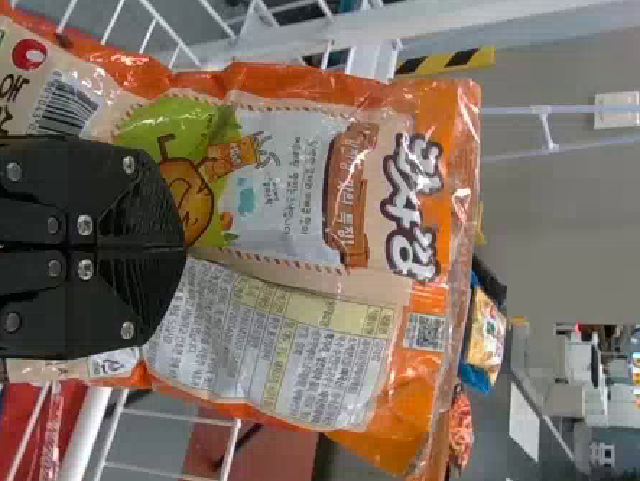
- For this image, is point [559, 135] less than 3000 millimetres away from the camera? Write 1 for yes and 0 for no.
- 1
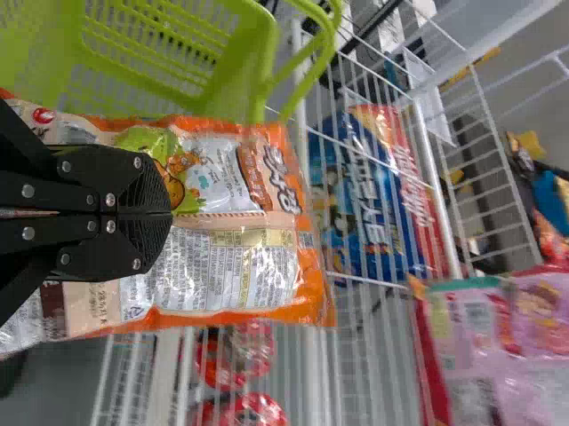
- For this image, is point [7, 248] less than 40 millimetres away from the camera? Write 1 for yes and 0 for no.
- 0
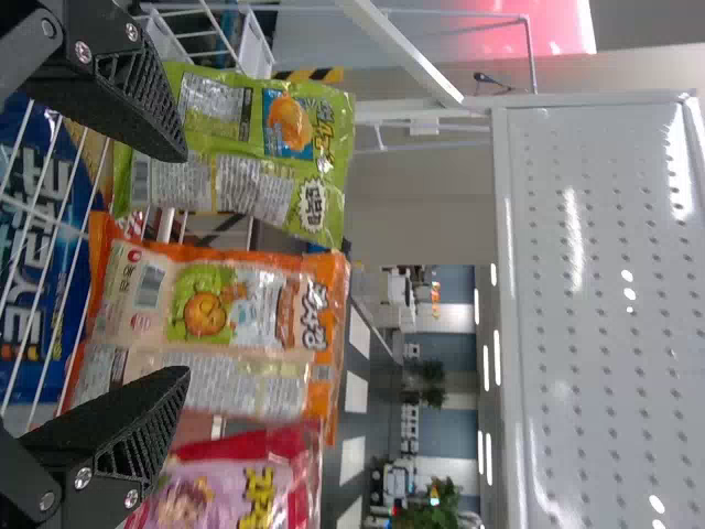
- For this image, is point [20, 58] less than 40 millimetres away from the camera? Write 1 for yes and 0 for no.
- 0
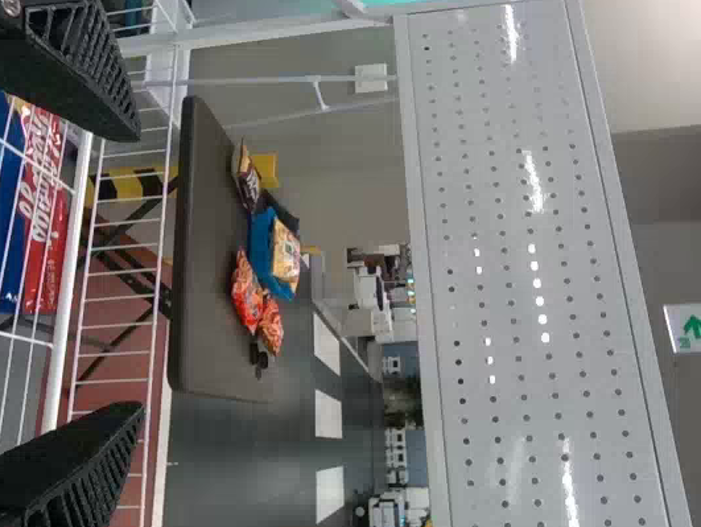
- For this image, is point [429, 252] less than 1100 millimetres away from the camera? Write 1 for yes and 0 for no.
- 1
